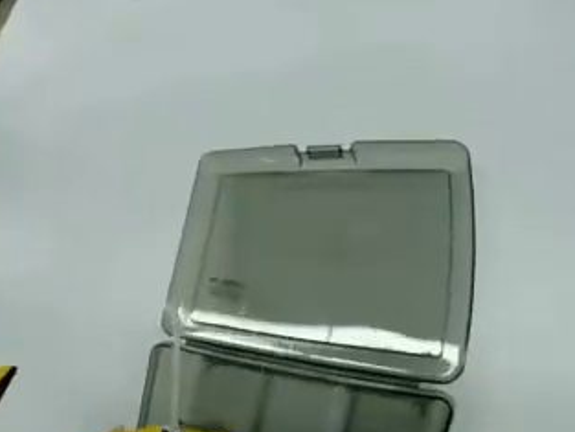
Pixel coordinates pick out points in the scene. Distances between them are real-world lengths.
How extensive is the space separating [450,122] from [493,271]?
9.1 centimetres

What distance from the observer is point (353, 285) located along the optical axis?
7.62 inches

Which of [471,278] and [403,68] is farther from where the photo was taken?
[403,68]

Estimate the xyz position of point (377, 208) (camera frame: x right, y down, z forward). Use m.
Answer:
(0.048, -0.004, 0.202)

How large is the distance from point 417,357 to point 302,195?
0.106 meters

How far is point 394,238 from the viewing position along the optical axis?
195mm

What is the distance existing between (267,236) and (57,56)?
440mm

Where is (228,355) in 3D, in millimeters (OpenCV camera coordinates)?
(-30, 76, 200)

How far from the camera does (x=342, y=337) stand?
18.5cm

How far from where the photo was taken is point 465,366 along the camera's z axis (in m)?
0.183

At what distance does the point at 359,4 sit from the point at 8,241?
433 millimetres

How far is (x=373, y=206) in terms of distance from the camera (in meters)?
0.203

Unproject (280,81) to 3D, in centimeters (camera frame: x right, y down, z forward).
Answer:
(-0.1, -10.0, 28.0)

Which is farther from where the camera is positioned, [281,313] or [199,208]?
[199,208]

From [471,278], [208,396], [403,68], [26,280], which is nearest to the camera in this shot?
[471,278]

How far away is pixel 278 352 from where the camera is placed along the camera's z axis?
18.1 centimetres

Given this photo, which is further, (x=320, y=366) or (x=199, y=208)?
(x=199, y=208)

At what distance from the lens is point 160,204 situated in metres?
0.286

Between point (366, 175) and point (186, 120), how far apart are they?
0.165 m

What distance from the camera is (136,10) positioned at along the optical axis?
392 mm

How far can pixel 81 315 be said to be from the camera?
28.3 cm

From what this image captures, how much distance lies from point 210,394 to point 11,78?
59.2 centimetres

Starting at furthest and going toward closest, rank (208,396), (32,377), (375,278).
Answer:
(32,377)
(208,396)
(375,278)
